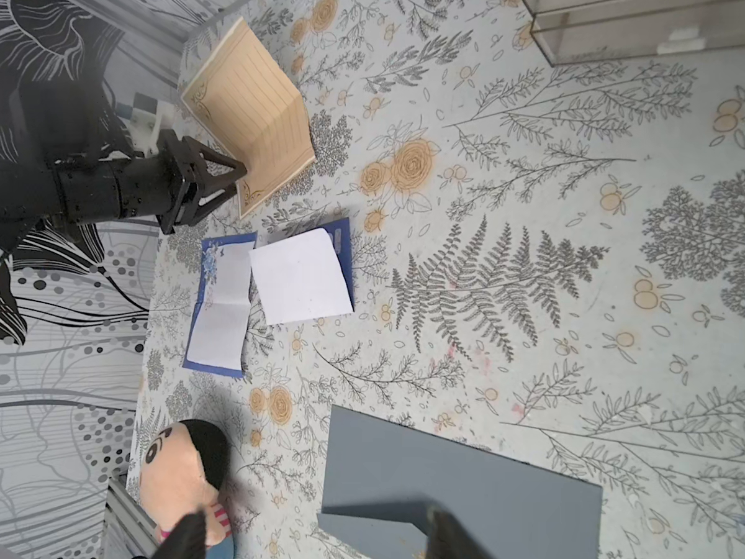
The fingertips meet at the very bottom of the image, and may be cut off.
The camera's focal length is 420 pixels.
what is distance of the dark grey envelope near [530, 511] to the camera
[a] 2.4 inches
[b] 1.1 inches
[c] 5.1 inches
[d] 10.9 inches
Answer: d
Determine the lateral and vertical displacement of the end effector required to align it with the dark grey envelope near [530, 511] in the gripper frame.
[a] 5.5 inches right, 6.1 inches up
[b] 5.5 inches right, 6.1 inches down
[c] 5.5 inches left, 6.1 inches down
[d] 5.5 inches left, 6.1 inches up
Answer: b
